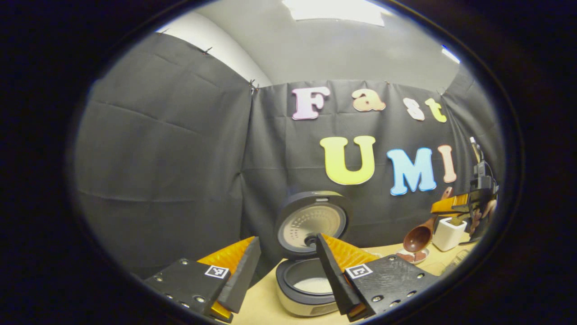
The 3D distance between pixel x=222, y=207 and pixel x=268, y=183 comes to 0.342 m.
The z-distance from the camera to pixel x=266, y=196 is 0.896 m.
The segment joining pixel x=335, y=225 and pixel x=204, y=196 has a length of 0.668 m.
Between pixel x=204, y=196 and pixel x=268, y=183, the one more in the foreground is pixel x=204, y=196.
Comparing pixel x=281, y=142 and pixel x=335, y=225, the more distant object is pixel x=281, y=142.
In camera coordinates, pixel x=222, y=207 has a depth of 0.766 m.
